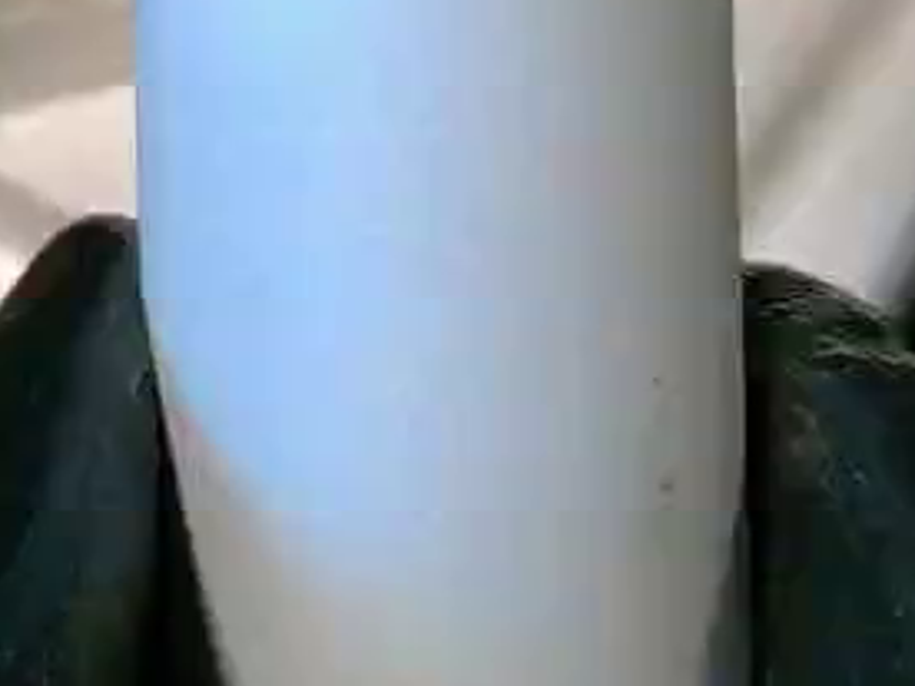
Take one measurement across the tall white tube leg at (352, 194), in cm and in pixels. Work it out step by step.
Actual size ≈ 4.0 cm
Edge pixels: (140, 202), (730, 182)
Size in the image = sqrt((730 - 140)^2 + (202 - 182)^2) = 590 px
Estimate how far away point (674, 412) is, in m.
0.08
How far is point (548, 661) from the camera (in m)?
0.08
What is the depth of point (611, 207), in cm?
8.2
